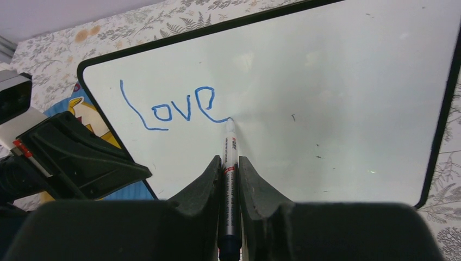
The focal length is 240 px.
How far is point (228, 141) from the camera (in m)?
0.161
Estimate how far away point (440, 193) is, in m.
0.255
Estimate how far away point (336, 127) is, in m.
0.194
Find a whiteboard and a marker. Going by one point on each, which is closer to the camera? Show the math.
Whiteboard: at (324, 76), depth ~ 17.1 cm
Marker: at (229, 228), depth ~ 9.1 cm
Compare the depths: 9.1 < 17.1
Closer: marker
